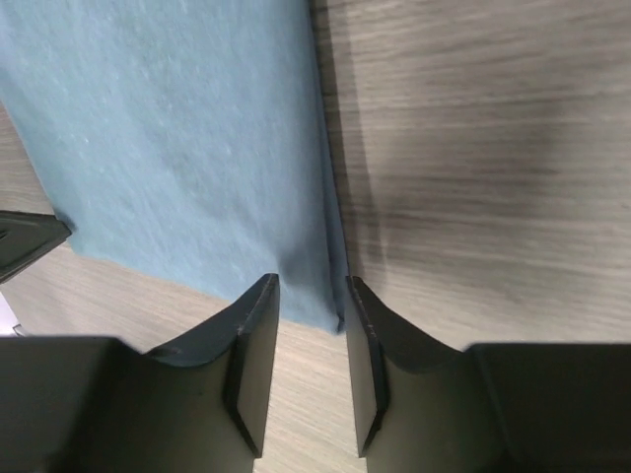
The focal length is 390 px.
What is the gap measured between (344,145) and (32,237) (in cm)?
25.1

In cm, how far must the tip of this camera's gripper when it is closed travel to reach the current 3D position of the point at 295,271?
1.2

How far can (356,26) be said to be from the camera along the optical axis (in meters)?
0.12

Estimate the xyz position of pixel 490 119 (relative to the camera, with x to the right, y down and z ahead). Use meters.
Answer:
(0.051, -0.034, 0.113)

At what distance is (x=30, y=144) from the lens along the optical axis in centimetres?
26.6

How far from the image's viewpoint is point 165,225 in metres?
0.20

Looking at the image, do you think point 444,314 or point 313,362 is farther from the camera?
point 313,362

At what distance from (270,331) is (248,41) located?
0.313ft

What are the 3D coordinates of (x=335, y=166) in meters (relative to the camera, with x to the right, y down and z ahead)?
(0.007, -0.027, 0.151)

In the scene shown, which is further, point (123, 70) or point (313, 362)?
point (313, 362)

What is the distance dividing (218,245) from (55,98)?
0.14 meters

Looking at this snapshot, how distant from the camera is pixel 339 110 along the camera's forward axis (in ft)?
0.46

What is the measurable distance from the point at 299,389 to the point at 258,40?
195 mm

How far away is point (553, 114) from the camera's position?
10.3 centimetres

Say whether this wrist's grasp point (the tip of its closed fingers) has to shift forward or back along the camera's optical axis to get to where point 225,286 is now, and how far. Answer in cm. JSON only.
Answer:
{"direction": "forward", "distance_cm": 4.1}

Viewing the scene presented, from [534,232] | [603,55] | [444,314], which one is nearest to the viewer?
[603,55]

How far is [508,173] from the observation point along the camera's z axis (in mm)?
117

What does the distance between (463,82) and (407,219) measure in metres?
0.05

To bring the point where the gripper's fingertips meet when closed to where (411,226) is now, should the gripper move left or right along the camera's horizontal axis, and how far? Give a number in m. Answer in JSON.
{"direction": "right", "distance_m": 0.038}

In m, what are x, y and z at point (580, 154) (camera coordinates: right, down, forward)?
(0.072, -0.022, 0.104)

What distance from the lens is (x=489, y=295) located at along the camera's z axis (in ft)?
0.45

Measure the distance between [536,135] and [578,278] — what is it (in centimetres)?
4.7

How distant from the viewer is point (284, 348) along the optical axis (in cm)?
22.7

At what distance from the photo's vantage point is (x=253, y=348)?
0.288 ft

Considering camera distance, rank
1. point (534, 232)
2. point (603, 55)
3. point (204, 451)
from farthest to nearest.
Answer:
point (534, 232)
point (603, 55)
point (204, 451)

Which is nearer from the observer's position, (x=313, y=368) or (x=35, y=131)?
(x=313, y=368)

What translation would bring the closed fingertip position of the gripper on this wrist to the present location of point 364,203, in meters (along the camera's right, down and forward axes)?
(0.021, -0.031, 0.002)
